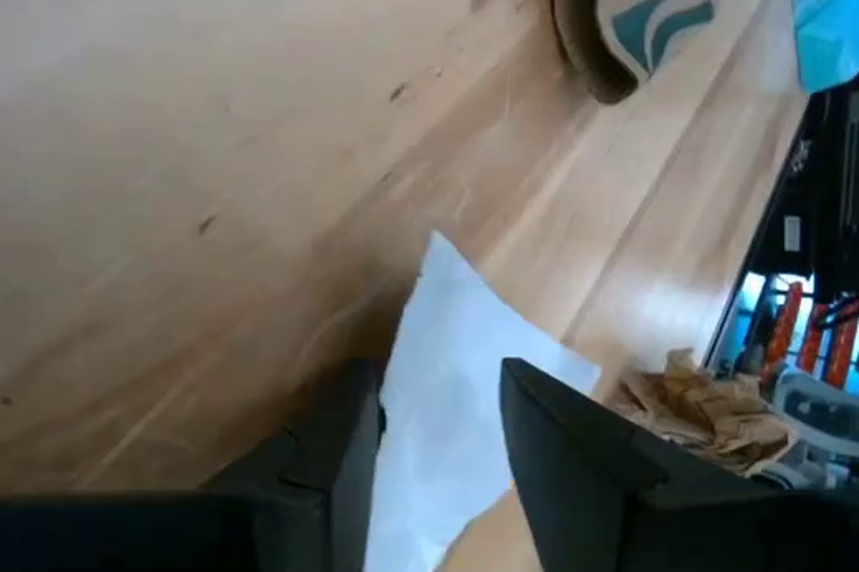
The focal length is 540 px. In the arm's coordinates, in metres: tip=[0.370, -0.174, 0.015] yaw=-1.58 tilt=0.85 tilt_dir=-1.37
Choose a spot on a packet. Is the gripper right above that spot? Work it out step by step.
Packet: pixel (465, 344)
Where the gripper would land: (413, 375)
Offset right in the picture ≈ 0.016 m
Offset up in the picture ≈ 0.004 m
Picture right, in the arm's axes = (cos(yaw), sin(yaw)) = (cos(-1.58), sin(-1.58)) = (-0.009, -1.000)
Picture up, in the arm's axes = (-sin(yaw), cos(yaw)) = (1.000, -0.009)
Move = offset right * picture right + offset up * picture up = 0.016 * (-0.009, -1.000) + 0.004 * (1.000, -0.009) = (0.004, -0.016) m
Target = tip + move = (0.370, -0.174) + (0.004, -0.016) = (0.374, -0.190) m
Length of the move = sqrt(0.004^2 + (-0.016)^2) = 0.016 m
Lined up (within 0.02 m)? 0.016 < 0.02, so yes
